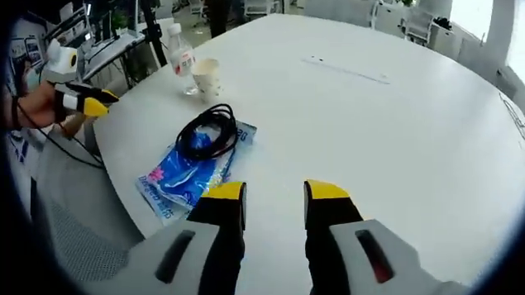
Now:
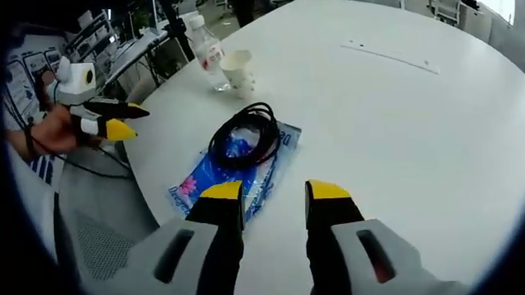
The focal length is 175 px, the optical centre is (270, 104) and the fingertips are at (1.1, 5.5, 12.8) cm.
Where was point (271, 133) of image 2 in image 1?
[230, 130]
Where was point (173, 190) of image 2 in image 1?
[142, 179]
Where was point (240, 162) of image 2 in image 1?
[202, 153]
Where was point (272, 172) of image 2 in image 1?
[230, 163]
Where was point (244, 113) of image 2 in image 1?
[208, 113]
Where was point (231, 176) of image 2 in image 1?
[194, 166]
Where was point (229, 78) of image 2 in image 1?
[197, 82]
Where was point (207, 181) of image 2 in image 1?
[174, 171]
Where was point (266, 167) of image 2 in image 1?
[225, 159]
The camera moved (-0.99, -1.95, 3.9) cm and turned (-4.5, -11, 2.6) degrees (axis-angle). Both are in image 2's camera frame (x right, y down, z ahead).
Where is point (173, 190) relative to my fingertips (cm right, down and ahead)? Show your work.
Match in image 1: (142, 179)
Lens distortion: too large to triangulate
Estimated depth ≈ 20.7 cm
Right of the camera ≈ -14.4 cm
Down from the camera ≈ 12.8 cm
Offset = (right, down, depth) - fingertips = (-14.4, 12.8, 20.7) - (1.1, 5.5, 12.8) = (-15.5, 7.3, 7.9) cm
Between the fingers? no
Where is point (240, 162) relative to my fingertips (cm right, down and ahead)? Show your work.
Match in image 1: (202, 153)
Lens distortion: too large to triangulate
Estimated depth ≈ 21.0 cm
Right of the camera ≈ -3.8 cm
Down from the camera ≈ 7.3 cm
Offset = (right, down, depth) - fingertips = (-3.8, 7.3, 21.0) - (1.1, 5.5, 12.8) = (-4.9, 1.8, 8.2) cm
Between the fingers? no
